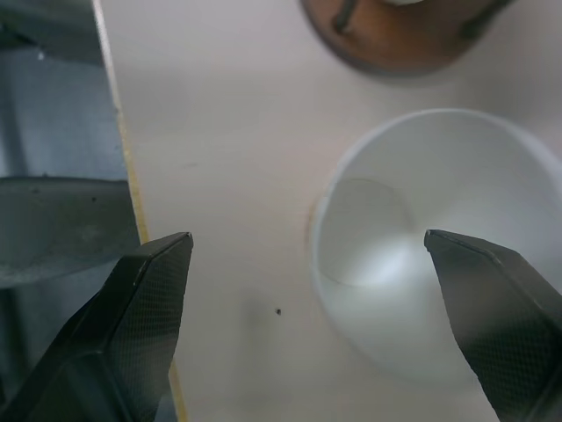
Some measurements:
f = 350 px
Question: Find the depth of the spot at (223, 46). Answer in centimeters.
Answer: The camera is 17 centimeters from the spot at (223, 46).

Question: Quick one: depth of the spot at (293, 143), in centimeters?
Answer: Roughly 17 centimeters.

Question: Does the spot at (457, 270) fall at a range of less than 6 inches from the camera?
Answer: yes

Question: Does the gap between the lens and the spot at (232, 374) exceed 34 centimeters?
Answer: no

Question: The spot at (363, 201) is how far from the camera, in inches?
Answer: Looks like 7 inches.

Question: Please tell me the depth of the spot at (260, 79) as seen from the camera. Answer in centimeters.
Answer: Looks like 17 centimeters.

